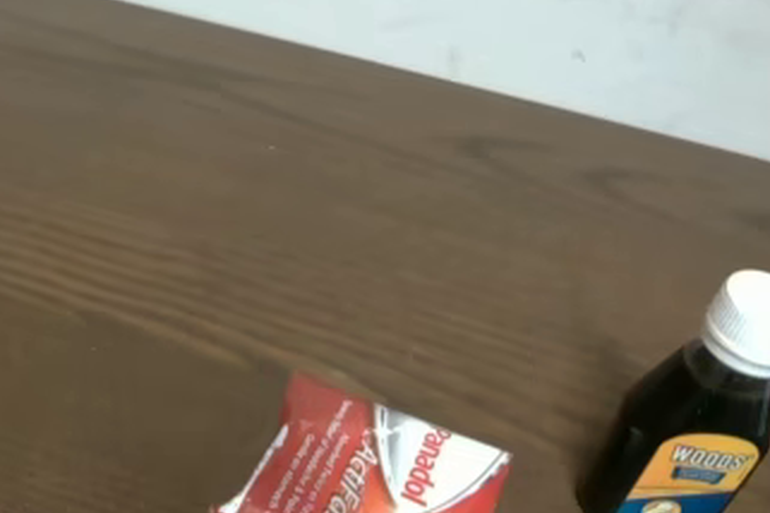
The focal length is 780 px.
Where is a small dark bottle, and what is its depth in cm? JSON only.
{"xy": [687, 449], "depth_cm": 26.2}
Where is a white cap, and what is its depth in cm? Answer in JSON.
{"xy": [761, 320], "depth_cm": 23.3}
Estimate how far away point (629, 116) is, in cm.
59.7
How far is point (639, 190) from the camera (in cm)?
51.7
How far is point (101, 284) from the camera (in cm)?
36.5
